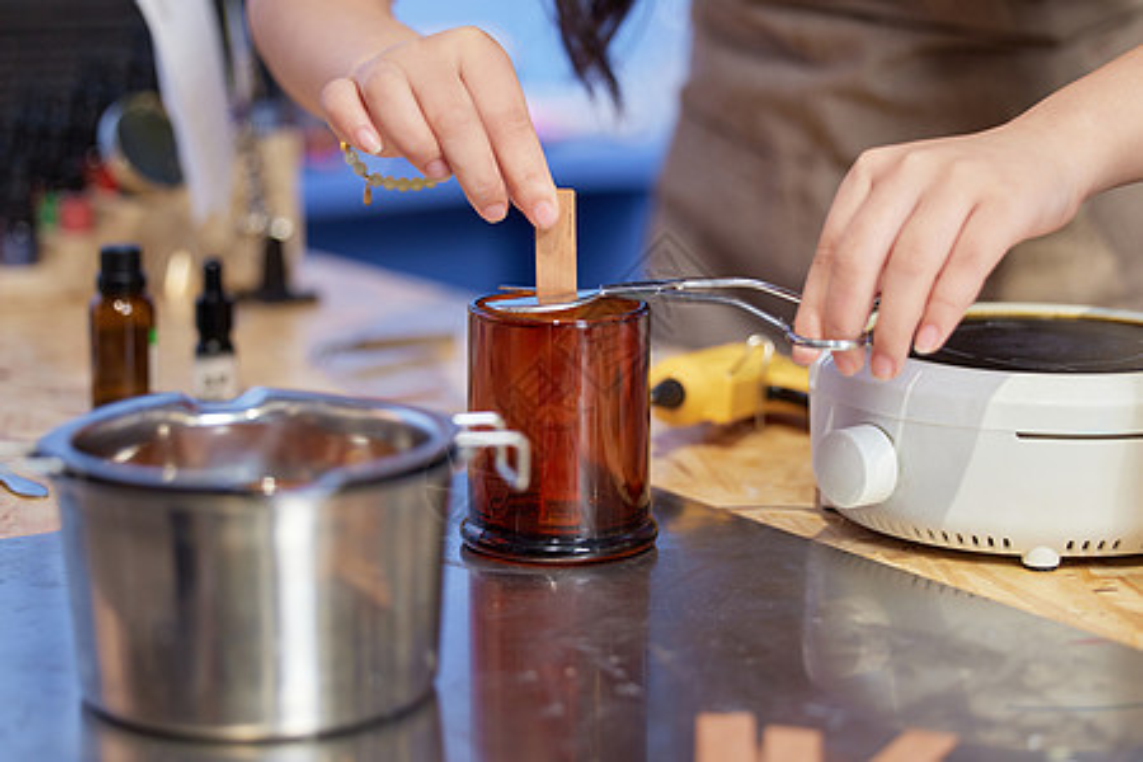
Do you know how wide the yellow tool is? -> It measures about 4.0 centimeters.
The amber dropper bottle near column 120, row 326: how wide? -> 3.5 centimeters
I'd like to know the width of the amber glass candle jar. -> It's about 7.6 centimeters across.
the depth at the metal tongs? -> Roughly 107.0 centimeters from the viewpoint.
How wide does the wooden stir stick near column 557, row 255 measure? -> About 1.7 centimeters, judging by the image.
